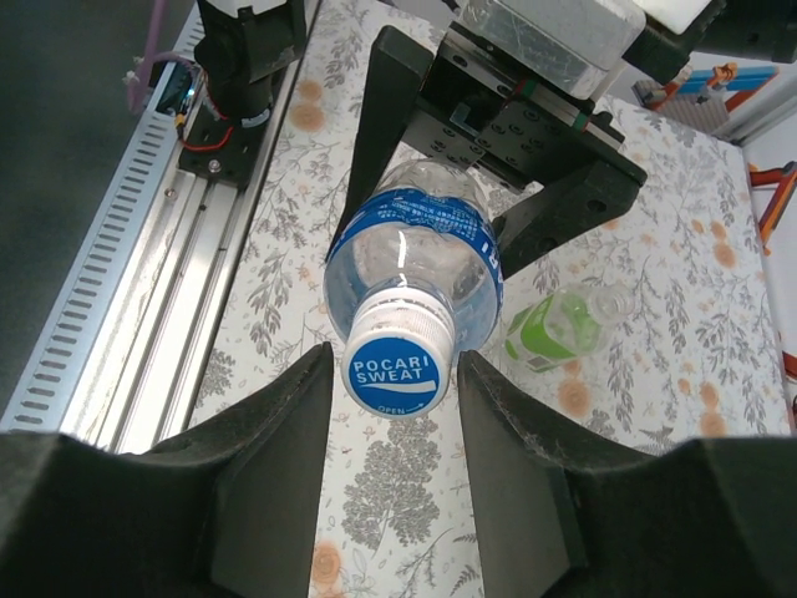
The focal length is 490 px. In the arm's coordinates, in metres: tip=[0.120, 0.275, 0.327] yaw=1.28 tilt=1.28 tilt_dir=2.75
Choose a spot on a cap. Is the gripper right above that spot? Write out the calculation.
Cap: at (396, 365)
Going straight down, the gripper lands at: (395, 360)
Gap right in the picture ≈ -0.006 m
Gap up in the picture ≈ -0.007 m
Picture right, in the arm's axes = (cos(yaw), sin(yaw)) = (cos(1.28), sin(1.28)) = (0.287, 0.958)
Picture up, in the arm's axes = (-sin(yaw), cos(yaw)) = (-0.958, 0.287)
Move = gap right × picture right + gap up × picture up = -0.006 × (0.287, 0.958) + (-0.007) × (-0.958, 0.287) = (0.005, -0.008) m
New position = tip + move = (0.120, 0.275) + (0.005, -0.008) = (0.125, 0.267) m
Length of the move = √(0.005² + (-0.008)²) = 0.009 m
Lined up (within 0.02 m)? 0.009 < 0.02, so yes
